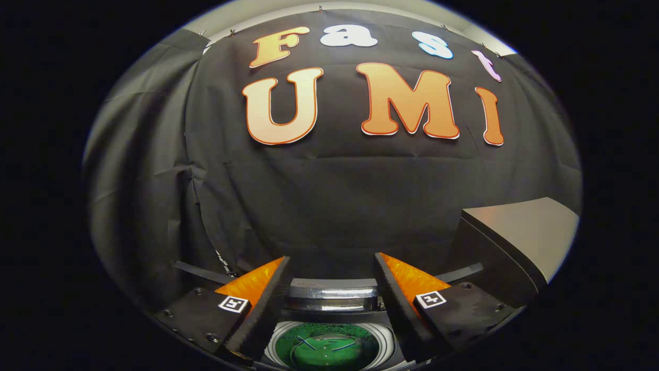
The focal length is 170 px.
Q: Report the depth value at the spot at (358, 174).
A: around 56.6cm
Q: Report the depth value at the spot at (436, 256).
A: around 59.9cm
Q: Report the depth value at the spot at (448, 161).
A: around 51.1cm
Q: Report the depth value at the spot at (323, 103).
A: around 51.8cm
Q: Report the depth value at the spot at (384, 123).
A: around 50.6cm
